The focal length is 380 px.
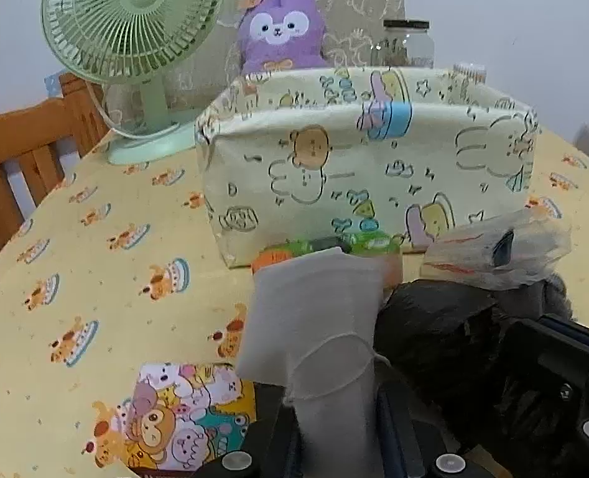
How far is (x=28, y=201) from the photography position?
0.714m

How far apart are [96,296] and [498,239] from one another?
24.9cm

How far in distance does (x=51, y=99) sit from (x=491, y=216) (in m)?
0.751

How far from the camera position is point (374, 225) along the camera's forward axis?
0.224 metres

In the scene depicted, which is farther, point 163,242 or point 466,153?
point 163,242

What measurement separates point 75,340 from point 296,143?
0.178m

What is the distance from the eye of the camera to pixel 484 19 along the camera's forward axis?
0.577 meters

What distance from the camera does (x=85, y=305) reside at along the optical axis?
0.236 metres

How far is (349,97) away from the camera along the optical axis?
32.0 cm

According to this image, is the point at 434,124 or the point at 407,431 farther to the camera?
the point at 434,124

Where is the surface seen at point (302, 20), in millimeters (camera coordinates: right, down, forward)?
(3, -342, 526)

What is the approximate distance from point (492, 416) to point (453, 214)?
0.135 m

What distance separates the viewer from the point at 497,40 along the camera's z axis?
1.964 ft

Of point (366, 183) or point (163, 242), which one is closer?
point (366, 183)

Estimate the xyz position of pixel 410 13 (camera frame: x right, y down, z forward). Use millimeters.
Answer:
(191, -414, 582)

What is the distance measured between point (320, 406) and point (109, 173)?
45.4 centimetres

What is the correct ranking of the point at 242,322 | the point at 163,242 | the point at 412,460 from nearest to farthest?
the point at 412,460 → the point at 242,322 → the point at 163,242

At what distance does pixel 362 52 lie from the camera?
62.5cm

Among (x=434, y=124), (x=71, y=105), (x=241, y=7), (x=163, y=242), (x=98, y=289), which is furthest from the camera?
(x=71, y=105)

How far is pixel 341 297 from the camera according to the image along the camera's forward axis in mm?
100

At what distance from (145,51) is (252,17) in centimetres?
23.9

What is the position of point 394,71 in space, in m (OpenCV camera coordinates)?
(0.083, -0.150, 0.308)

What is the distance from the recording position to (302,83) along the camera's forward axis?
31.6cm
